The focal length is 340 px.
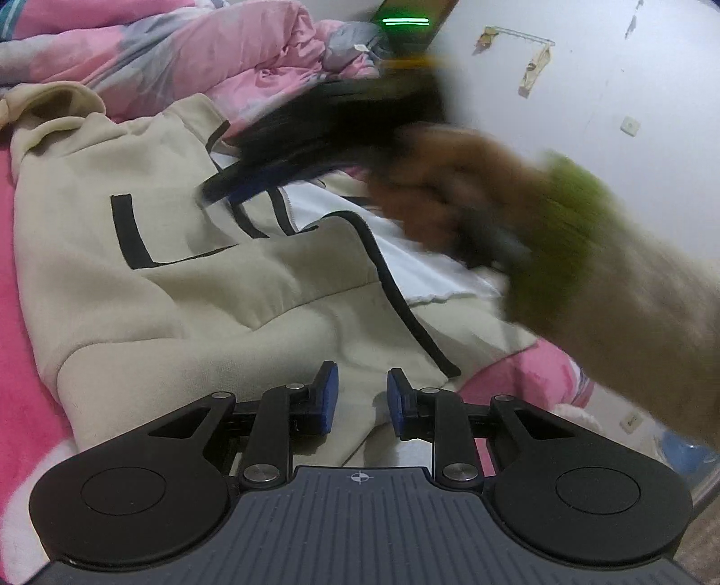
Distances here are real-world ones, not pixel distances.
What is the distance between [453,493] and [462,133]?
169 mm

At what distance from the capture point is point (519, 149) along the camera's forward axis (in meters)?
1.427

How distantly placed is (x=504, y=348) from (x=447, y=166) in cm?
20.4

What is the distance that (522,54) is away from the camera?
4.434 feet

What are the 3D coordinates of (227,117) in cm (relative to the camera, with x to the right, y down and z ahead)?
(-20.9, -28.4, 44.8)

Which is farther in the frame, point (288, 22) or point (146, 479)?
point (288, 22)

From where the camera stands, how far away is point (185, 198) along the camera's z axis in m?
0.240

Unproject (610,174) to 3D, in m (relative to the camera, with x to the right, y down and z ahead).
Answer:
(1.123, -0.556, 1.138)

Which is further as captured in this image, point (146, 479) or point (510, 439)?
point (510, 439)

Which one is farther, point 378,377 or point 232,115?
point 232,115

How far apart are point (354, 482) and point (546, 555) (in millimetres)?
41

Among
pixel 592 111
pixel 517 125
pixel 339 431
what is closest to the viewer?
pixel 339 431

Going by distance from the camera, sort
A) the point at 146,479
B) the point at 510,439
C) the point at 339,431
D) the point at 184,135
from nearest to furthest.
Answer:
the point at 146,479 → the point at 510,439 → the point at 339,431 → the point at 184,135

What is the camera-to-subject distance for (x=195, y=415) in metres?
0.083

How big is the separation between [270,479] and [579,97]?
6.143 feet

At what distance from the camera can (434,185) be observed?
178 mm

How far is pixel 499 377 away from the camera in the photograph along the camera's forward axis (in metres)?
0.255

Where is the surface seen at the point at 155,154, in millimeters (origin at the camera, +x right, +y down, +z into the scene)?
(-203, -143, 269)

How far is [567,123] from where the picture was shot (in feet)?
4.099

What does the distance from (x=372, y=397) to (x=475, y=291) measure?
0.281 meters

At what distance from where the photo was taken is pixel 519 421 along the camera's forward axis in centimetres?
8.0

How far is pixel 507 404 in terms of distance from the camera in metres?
0.091

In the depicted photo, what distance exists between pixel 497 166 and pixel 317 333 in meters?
0.130
